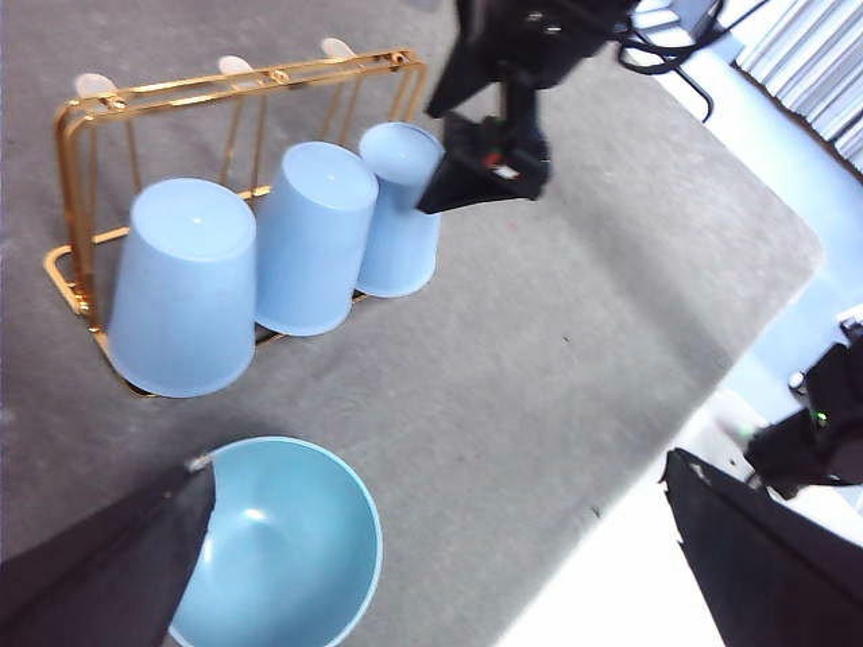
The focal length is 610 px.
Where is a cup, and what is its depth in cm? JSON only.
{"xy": [181, 326], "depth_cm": 31.9}
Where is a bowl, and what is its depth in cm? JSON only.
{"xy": [286, 573], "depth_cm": 36.4}
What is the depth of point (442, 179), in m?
0.378
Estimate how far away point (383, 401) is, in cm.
46.8
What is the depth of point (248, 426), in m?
0.419
